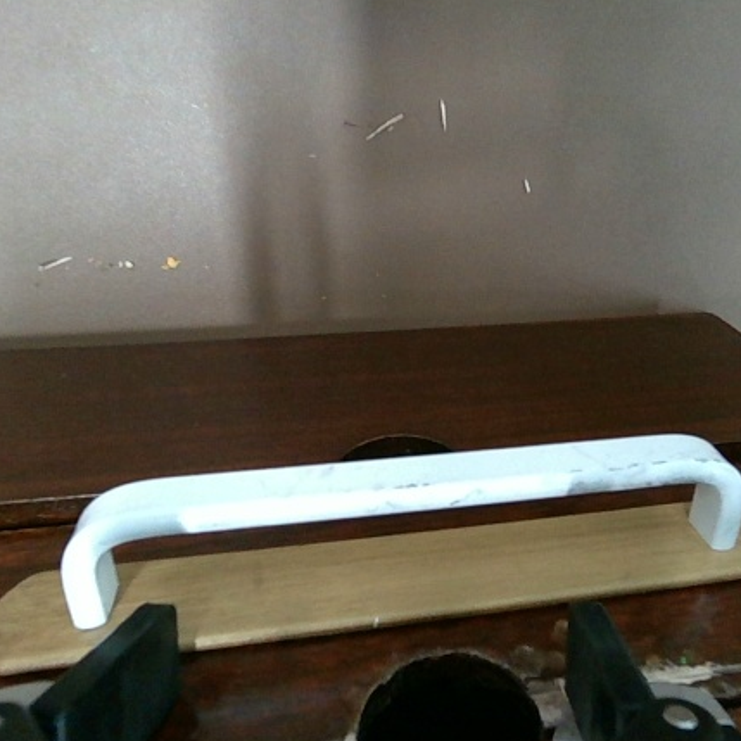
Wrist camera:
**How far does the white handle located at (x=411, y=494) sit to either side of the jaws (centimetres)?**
Right 1.0 centimeters.

